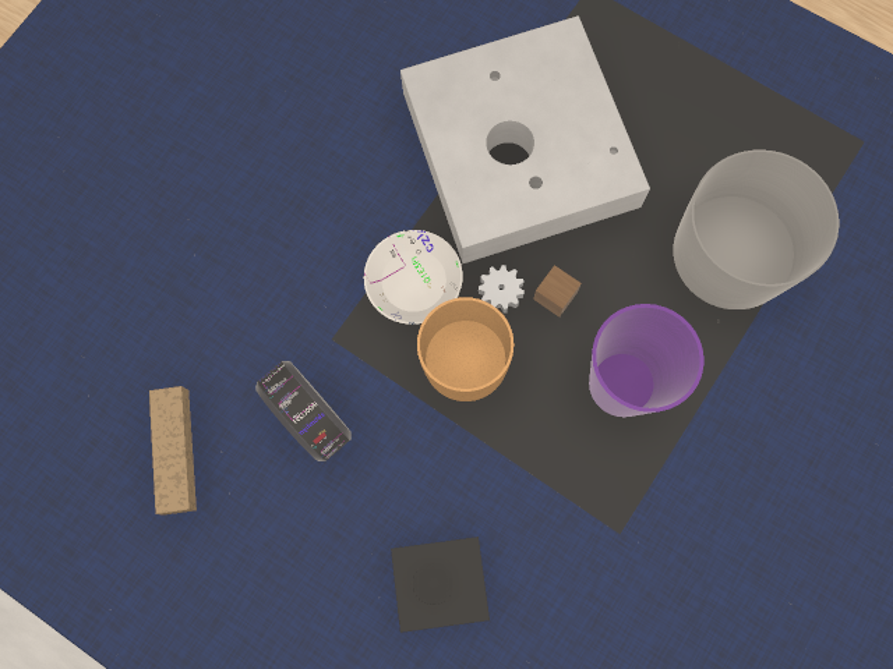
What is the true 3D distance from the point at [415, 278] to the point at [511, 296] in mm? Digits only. 88
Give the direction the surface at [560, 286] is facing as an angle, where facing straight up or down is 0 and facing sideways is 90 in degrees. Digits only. 0
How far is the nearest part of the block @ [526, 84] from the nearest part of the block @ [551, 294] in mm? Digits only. 35
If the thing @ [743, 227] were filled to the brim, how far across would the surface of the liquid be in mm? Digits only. 112
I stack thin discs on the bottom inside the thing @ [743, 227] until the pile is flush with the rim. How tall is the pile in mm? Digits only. 80
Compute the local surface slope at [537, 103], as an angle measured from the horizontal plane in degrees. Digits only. 0
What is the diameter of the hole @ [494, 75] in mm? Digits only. 10
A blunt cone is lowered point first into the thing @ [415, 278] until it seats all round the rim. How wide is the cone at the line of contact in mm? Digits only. 83
